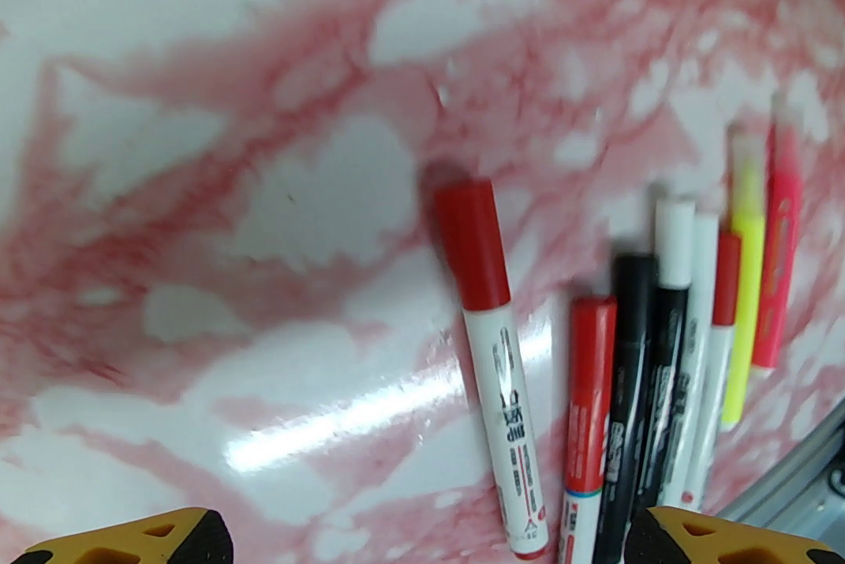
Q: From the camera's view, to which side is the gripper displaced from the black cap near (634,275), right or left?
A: Left
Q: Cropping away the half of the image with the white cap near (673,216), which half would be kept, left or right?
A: Left
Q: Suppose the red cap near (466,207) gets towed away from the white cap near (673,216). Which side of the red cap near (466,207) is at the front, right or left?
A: Left
